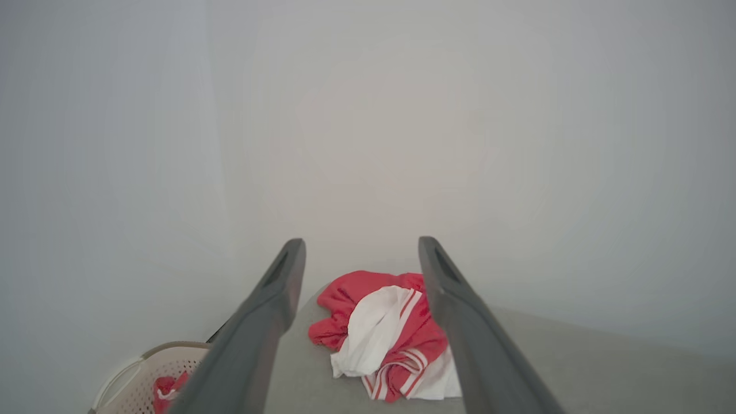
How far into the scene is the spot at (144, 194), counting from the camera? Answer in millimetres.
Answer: Around 512 millimetres.
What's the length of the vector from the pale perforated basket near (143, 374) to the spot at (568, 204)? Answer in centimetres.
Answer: I get 89.4 centimetres.
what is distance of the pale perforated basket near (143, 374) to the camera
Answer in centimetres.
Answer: 53.9 centimetres, roughly.
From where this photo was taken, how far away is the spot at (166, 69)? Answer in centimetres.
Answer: 51.5 centimetres or so.
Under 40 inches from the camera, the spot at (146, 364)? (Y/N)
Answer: Y
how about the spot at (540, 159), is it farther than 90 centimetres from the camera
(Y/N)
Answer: N
